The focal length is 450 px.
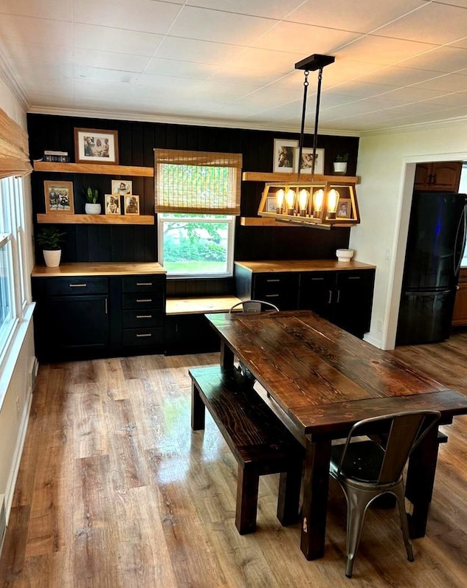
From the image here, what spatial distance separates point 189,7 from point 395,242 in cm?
376

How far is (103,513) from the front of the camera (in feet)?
7.99

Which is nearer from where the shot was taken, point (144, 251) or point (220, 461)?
point (220, 461)

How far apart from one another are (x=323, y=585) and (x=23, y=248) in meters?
3.18

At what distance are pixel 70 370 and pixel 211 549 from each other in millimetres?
2593

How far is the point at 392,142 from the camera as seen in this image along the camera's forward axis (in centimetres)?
495

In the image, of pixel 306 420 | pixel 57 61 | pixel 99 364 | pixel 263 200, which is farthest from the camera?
pixel 99 364

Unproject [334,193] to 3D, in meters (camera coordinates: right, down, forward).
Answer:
(0.60, -0.60, 2.71)

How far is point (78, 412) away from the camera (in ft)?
11.6

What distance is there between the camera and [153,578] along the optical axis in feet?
6.67

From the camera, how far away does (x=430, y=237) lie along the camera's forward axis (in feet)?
16.8

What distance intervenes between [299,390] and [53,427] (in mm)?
1977

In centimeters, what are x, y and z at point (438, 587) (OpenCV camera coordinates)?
(92, 131, 204)

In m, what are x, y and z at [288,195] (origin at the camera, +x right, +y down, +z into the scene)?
(0.36, -0.66, 3.04)

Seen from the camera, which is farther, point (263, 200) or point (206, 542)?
point (263, 200)

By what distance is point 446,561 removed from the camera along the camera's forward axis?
7.17 ft

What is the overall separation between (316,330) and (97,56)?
2.23 m

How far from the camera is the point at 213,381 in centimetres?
311

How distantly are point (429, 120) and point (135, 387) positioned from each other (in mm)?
3631

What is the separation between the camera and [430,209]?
5.05 metres

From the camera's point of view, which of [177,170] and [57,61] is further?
[177,170]

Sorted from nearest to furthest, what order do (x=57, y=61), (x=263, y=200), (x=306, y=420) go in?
(x=306, y=420)
(x=57, y=61)
(x=263, y=200)

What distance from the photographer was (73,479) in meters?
2.71
